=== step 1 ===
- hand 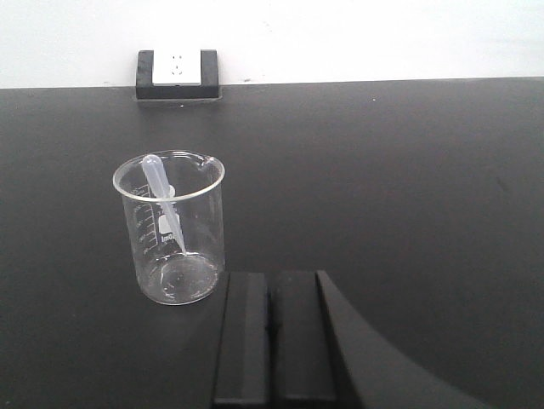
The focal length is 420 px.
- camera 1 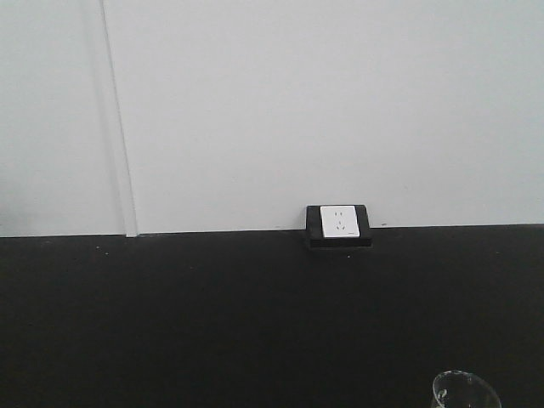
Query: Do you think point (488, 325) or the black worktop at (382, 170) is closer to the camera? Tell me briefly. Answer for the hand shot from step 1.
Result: That would be point (488, 325).
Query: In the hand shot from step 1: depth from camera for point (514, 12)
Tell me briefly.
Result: The depth is 81.1 centimetres.
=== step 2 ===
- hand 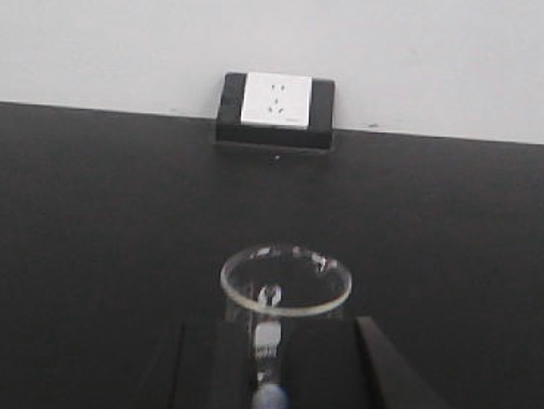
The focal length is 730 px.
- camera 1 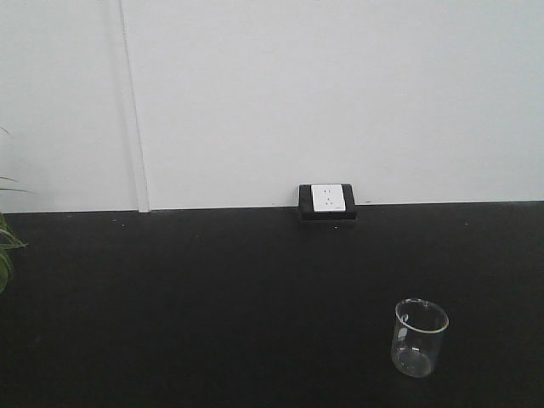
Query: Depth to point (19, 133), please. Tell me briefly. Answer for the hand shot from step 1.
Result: About 61.2 centimetres from the camera.
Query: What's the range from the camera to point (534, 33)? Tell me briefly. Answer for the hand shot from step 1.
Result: Estimated at 83.5 centimetres.
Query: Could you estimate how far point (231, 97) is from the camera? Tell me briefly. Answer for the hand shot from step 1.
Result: Roughly 76.1 centimetres from the viewpoint.
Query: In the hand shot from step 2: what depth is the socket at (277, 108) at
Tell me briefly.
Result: 88.8 centimetres, roughly.
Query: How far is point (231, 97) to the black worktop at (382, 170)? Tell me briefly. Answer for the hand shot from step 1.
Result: I'd say 35.7 centimetres.
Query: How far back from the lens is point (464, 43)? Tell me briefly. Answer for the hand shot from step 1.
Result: That's 83.3 centimetres.
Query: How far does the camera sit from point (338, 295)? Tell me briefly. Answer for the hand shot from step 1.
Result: The camera is 9.9 centimetres from point (338, 295).
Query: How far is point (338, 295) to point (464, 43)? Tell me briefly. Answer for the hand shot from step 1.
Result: Estimated: 87.9 centimetres.
